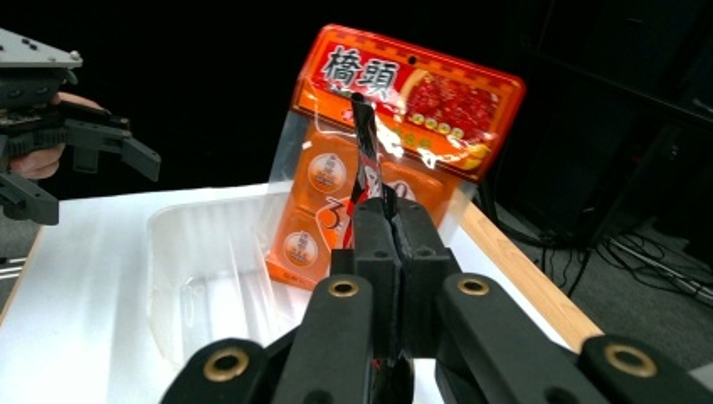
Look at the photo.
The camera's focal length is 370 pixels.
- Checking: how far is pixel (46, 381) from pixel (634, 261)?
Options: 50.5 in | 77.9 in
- 77.9 in
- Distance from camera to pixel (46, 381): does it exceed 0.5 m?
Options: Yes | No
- No
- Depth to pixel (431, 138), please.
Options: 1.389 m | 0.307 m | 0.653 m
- 0.307 m
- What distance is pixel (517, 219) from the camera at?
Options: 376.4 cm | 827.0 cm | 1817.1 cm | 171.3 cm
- 171.3 cm
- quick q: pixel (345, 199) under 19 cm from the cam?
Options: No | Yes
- No
